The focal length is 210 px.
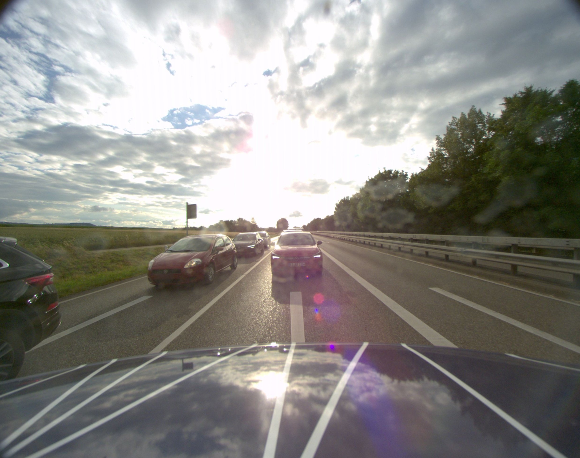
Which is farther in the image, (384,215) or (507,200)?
(384,215)

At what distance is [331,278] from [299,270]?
54.1 inches

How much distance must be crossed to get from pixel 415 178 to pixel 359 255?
1785cm

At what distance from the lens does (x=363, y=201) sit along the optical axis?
158ft

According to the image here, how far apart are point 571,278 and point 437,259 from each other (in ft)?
20.3

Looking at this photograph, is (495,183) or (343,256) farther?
(495,183)

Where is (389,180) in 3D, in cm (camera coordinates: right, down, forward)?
(1874, -905, 4018)

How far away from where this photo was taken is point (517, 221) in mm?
17224

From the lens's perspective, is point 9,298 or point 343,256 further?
point 343,256

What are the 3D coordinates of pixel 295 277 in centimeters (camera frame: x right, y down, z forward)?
(20, 169, 742)

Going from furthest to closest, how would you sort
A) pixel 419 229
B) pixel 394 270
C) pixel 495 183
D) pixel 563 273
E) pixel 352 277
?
1. pixel 419 229
2. pixel 495 183
3. pixel 394 270
4. pixel 352 277
5. pixel 563 273

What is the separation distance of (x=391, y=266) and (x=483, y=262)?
3.06 meters

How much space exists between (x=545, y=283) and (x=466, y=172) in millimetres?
21145

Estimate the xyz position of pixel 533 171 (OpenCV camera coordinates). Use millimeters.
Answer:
(16295, -3806, 14135)

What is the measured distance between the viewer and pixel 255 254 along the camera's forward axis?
41.8ft

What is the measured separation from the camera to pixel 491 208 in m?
18.0

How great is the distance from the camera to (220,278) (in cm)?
771

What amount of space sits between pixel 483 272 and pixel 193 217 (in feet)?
51.5

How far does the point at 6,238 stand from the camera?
14.4m

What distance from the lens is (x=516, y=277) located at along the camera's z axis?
6392 mm

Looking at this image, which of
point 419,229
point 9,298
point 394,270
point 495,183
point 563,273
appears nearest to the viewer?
point 9,298

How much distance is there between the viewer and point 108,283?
25.0ft

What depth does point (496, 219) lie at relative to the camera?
1831 centimetres
